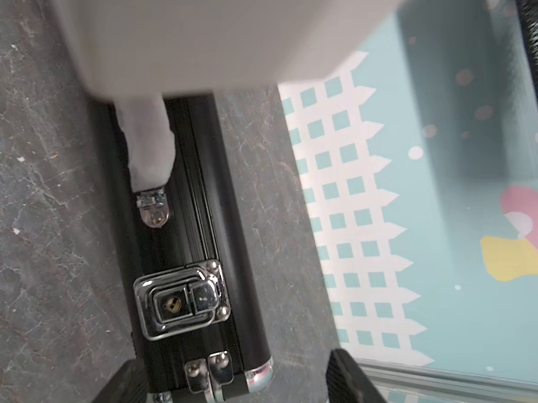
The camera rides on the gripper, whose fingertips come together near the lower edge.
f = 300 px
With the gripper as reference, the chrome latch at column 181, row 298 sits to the left.
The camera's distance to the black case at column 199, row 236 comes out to 14.7 centimeters.
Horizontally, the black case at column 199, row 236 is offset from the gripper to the left.
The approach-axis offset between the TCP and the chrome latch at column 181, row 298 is 4.7 centimeters.
